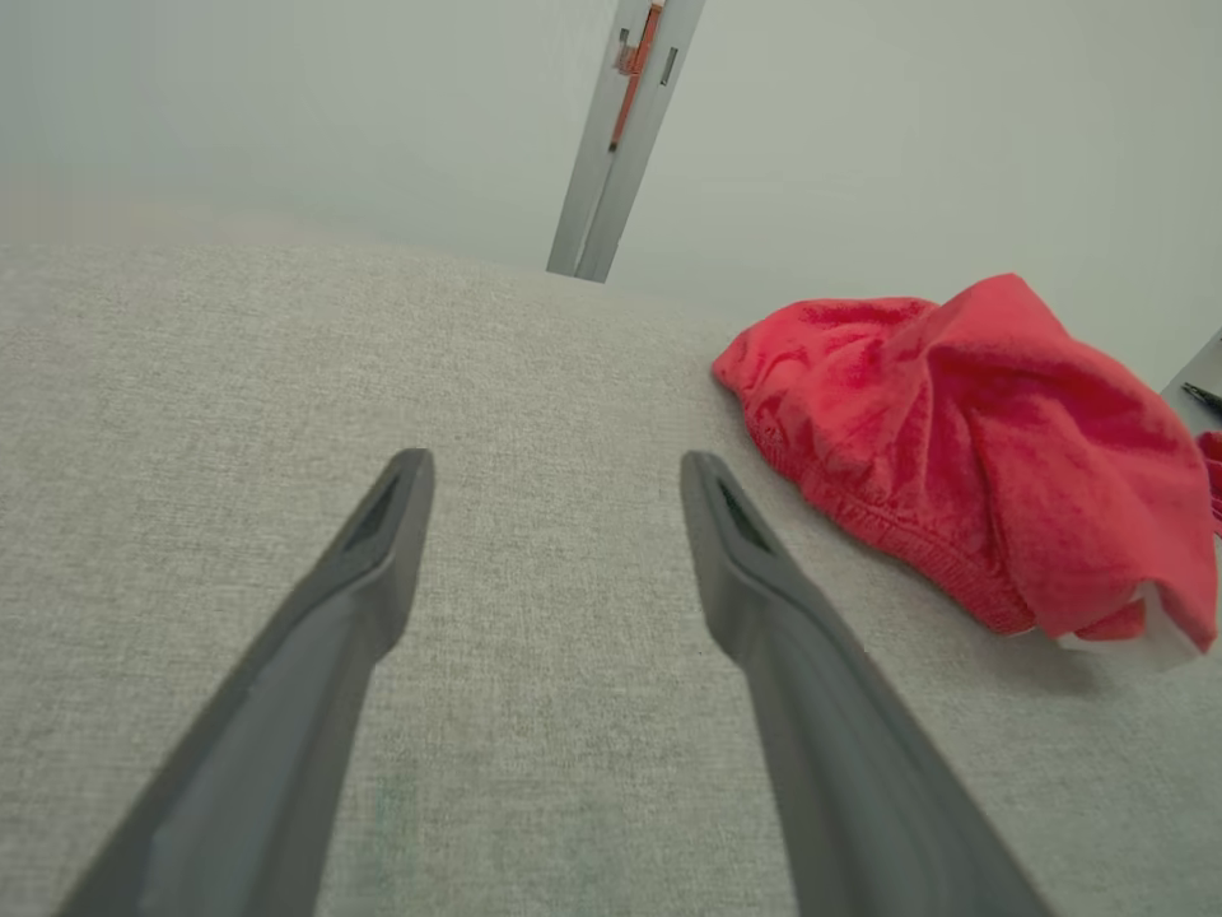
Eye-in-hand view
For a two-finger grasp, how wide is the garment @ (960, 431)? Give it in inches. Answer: About 3.9 inches across.
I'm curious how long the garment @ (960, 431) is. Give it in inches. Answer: Maybe 8.4 inches.
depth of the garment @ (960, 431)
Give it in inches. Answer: That's 9.2 inches.
